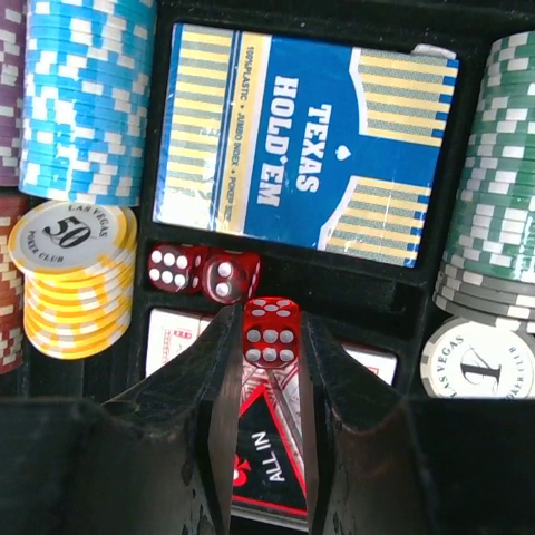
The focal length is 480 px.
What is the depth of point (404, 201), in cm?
15.4
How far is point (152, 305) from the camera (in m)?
0.178
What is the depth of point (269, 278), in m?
0.181
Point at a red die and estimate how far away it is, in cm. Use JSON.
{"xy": [271, 312], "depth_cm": 14.8}
